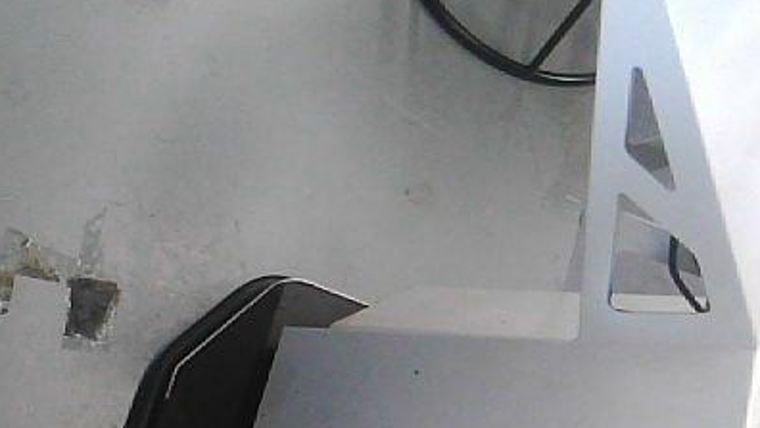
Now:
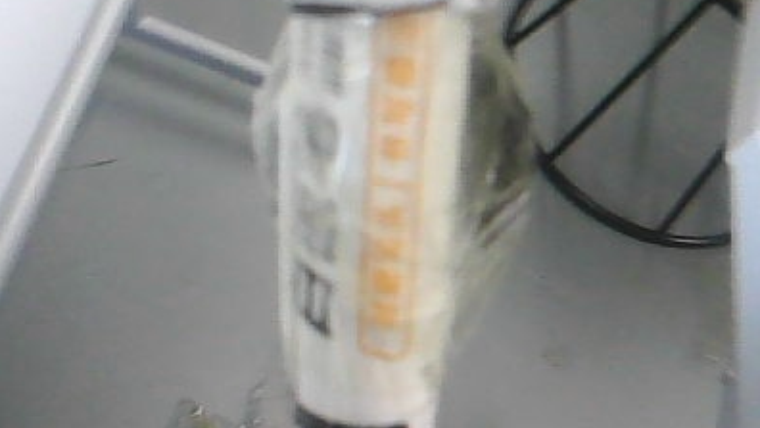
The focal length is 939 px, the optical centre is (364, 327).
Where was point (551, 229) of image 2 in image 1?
[419, 59]
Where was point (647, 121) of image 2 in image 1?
out of view
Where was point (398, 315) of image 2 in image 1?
moved
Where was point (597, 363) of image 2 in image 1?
[459, 203]
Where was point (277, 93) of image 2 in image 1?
out of view
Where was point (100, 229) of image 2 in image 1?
out of view
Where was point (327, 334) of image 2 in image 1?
moved
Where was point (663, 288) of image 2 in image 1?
[529, 127]
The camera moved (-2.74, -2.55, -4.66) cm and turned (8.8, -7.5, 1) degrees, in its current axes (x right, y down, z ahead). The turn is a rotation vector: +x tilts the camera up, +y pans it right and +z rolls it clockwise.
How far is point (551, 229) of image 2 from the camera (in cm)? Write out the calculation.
Same point in image 1: (419, 59)
Lens distortion: small
Without the rotation = (419, 59) rotated by (-8.8, 7.5, -1) degrees = (537, 205)
Shift in y = 205 - 229 = -24 px
Pixels from centre = 205 - 327 = -122 px
Depth = (focal length * move down - pixels from centre * move ahead) / shift = (939 * (-2.55) - (-122) * (-4.66)) / (-24) = (-2394.45 - 568.52) / (-24) = -2962.97 / (-24) = 123.5 cm
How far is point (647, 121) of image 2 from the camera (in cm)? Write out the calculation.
Same point in image 1: out of view, so can't triangulate
Estimated depth ≈ 134.7 cm
